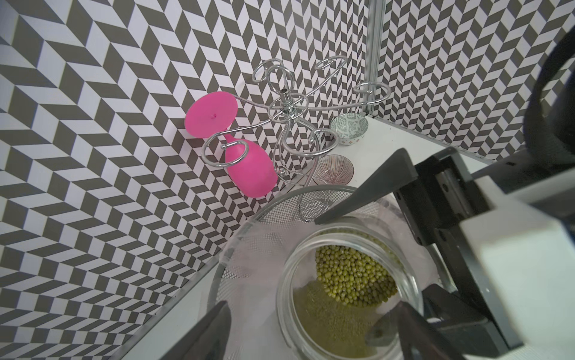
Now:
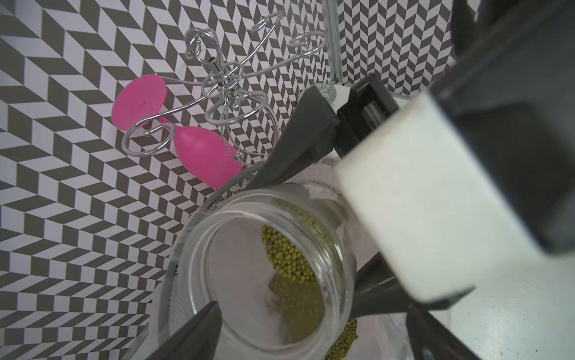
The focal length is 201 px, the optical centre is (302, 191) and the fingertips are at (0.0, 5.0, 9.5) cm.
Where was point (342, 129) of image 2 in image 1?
[412, 183]
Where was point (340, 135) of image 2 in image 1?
[407, 186]
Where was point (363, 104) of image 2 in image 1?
[439, 169]
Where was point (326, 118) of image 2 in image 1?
[411, 176]
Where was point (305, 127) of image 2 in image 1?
[392, 180]
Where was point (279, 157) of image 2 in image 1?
[361, 201]
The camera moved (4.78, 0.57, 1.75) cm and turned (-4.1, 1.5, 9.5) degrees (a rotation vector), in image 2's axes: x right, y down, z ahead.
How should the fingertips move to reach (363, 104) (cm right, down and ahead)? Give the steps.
Match in image 1: (439, 169)
Lens distortion: small
Without the rotation = (439, 169) rotated by (4.1, -1.5, -9.5) degrees = (427, 133)
Parallax in x = 427 - 363 = 64 px
Pixels from centre = 427 - 302 = 125 px
Depth = (focal length * move right - pixels from centre * move ahead) / parallax = (201 * 4.78 - 125 * 1.75) / 64 = (960.78 - 218.75) / 64 = 742.03 / 64 = 11.6 cm
Right of the camera ~ 3.5 cm
Down from the camera ~ -4.7 cm
Offset = (right, down, depth) - fingertips = (3.5, -4.7, 11.6) - (0.0, 5.0, 9.5) = (3.5, -9.7, 2.1) cm
Between the fingers? no
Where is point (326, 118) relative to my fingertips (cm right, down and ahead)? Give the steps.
Match in image 1: (411, 176)
Lens distortion: small
Without the rotation = (411, 176) rotated by (4.1, -1.5, -9.5) degrees = (400, 144)
Parallax in x = 400 - 326 = 74 px
Pixels from centre = 400 - 302 = 98 px
Depth = (focal length * move right - pixels from centre * move ahead) / parallax = (201 * 4.78 - 98 * 1.75) / 74 = (960.78 - 171.5) / 74 = 789.28 / 74 = 10.7 cm
Right of the camera ~ 1.2 cm
Down from the camera ~ -3.7 cm
Offset = (right, down, depth) - fingertips = (1.2, -3.7, 10.7) - (0.0, 5.0, 9.5) = (1.2, -8.7, 1.2) cm
Between the fingers? no
